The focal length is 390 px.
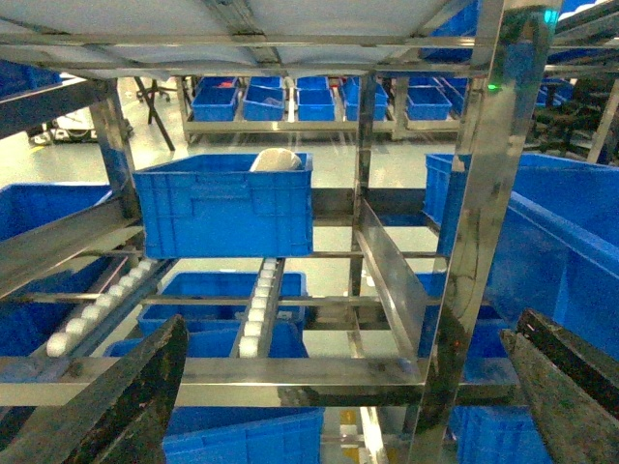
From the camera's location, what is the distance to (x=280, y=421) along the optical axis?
0.653 meters

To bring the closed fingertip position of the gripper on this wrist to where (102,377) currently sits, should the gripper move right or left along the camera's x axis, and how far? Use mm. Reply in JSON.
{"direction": "left", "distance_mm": 51}

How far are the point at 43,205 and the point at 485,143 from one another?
1295 mm

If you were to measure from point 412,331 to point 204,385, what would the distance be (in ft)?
0.901

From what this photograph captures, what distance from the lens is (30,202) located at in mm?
1167

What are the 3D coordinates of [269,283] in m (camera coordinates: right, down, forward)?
(-0.083, 0.070, 0.655)

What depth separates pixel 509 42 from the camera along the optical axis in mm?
258

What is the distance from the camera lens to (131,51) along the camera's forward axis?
57.8 centimetres

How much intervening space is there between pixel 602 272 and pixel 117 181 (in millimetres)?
1081

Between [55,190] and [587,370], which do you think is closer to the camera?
[587,370]

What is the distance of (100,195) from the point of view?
114.7 cm

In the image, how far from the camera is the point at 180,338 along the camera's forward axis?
94 mm

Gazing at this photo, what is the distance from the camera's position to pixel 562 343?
8.3 cm

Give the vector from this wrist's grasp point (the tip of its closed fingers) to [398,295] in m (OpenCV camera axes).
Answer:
(0.117, 0.062, 0.524)

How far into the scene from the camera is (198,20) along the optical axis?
40.7cm

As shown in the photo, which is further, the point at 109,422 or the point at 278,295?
the point at 278,295

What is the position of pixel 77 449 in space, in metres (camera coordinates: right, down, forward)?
(-0.037, 0.032, 0.061)

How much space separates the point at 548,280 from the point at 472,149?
0.196 m

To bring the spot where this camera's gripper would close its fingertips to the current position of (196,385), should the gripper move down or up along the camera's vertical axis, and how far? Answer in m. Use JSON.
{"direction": "down", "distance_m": 0.135}

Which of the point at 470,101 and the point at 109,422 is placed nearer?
the point at 109,422

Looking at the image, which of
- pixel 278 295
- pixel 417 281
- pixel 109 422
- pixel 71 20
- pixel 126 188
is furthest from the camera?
pixel 126 188

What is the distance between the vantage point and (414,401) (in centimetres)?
43.3

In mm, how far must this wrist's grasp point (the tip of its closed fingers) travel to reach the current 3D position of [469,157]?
244

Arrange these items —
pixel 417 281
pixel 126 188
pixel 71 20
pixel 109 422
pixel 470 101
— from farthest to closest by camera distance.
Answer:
pixel 126 188 > pixel 417 281 > pixel 71 20 > pixel 470 101 > pixel 109 422

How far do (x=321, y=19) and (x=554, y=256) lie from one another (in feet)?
1.128

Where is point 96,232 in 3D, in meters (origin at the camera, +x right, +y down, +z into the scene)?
(-0.538, -0.023, 0.943)

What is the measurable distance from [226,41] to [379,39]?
0.629ft
